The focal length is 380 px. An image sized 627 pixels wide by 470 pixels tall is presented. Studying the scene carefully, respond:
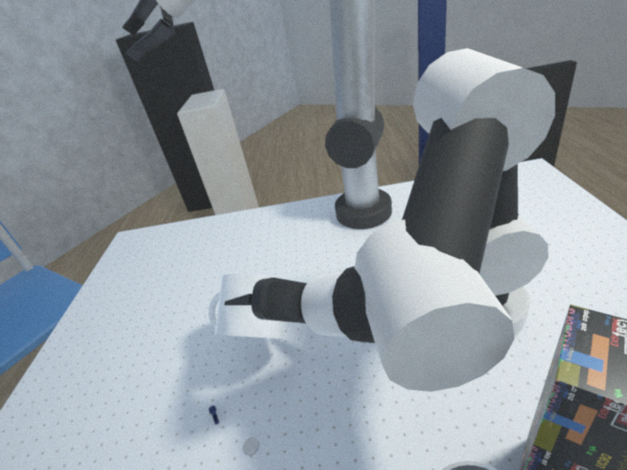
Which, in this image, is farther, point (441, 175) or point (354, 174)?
point (354, 174)

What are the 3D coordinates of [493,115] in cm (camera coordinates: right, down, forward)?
(15.6, -10.4, 32.6)

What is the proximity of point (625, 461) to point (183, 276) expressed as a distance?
2.164ft

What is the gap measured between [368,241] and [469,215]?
0.083 m

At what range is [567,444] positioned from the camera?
0.848ft

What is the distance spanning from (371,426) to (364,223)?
1.274 feet

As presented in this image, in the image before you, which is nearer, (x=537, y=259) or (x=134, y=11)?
(x=537, y=259)

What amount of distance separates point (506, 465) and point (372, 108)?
0.530 m

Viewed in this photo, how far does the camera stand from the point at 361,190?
0.718 m

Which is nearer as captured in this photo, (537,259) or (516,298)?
(537,259)

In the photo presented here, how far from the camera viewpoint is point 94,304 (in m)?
0.695

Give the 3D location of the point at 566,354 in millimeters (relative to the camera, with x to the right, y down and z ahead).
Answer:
(165, 78, 245)

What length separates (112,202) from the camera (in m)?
2.527

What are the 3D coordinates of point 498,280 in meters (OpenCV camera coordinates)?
(0.217, 0.054, 0.441)

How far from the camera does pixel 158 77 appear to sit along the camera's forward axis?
2.012 metres

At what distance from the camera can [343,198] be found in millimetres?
787

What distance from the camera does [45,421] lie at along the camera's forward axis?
50.9 centimetres

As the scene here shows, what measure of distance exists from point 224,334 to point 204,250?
0.352 metres

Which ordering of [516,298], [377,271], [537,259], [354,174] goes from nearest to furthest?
[377,271], [537,259], [516,298], [354,174]

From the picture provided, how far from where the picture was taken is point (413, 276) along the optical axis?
26.5 centimetres

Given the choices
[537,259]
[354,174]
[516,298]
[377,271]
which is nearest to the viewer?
[377,271]

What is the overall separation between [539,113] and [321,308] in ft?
0.850

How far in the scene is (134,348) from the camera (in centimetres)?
58.8
